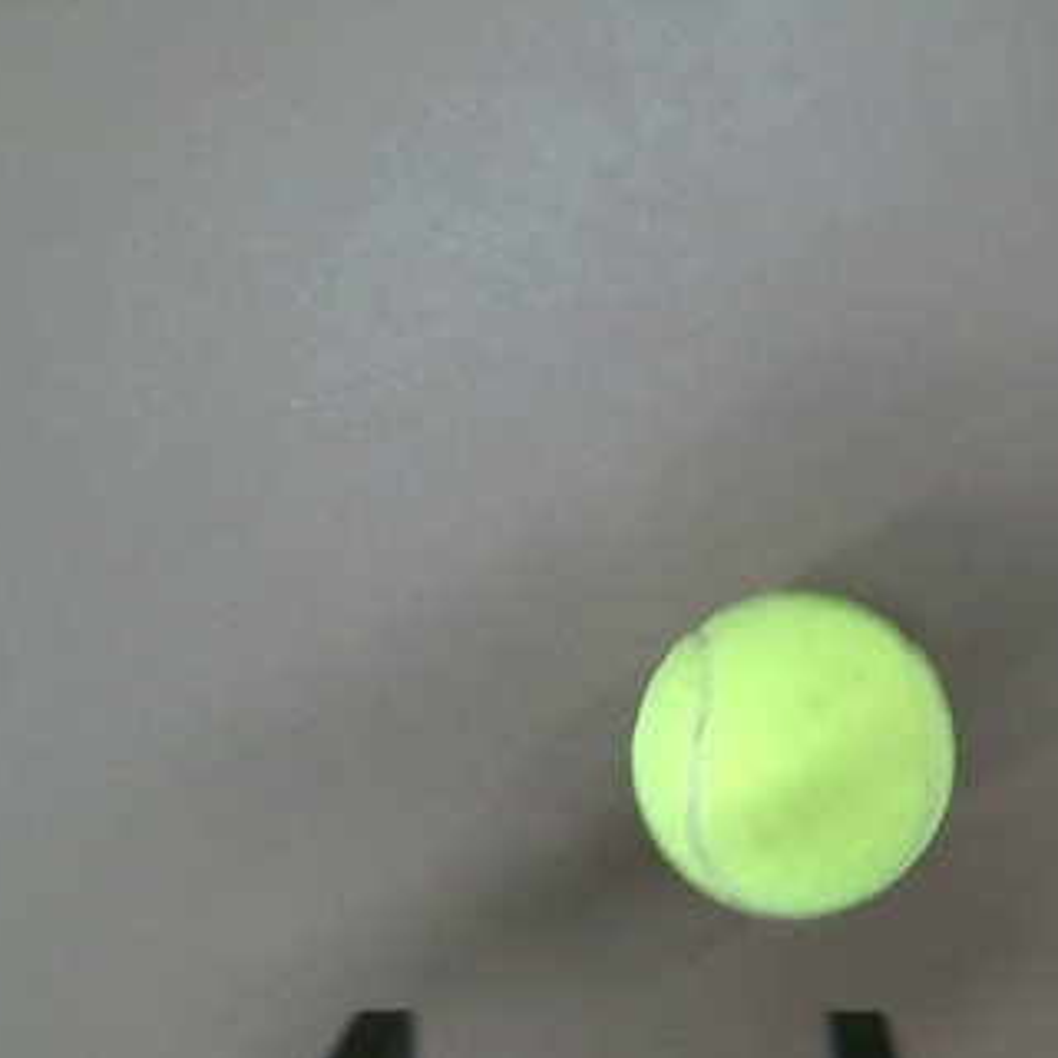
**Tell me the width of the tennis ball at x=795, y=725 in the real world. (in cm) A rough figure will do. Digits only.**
6

